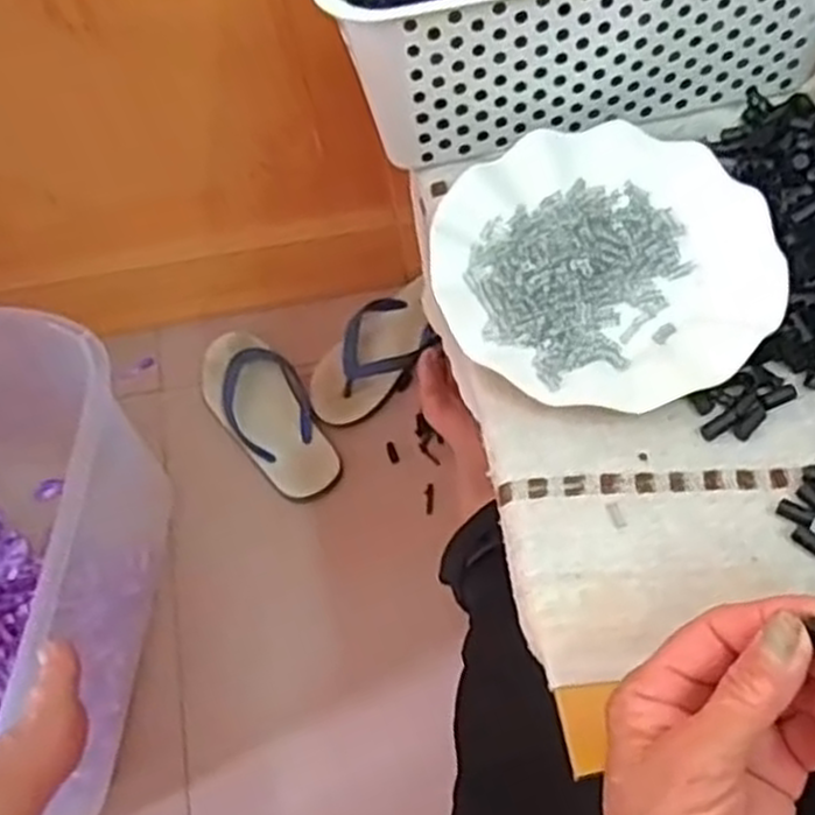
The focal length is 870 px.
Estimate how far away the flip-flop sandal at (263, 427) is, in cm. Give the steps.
Endpoints: (212, 342), (333, 487)
True size ≈ 21.8 cm
Size in the image = √((333 − 212)² + (487 − 342)²) = 189 px
Depth = focal length × true size ÷ size in the image = 870 × 21.8 ÷ 189 = 100.3 cm
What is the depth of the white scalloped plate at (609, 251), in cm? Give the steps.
Endpoints: (428, 267), (788, 267)
True size ≈ 19.8 cm
Size in the image = 788 − 428 = 360 px
Depth = focal length × true size ÷ size in the image = 870 × 19.8 ÷ 360 = 47.9 cm
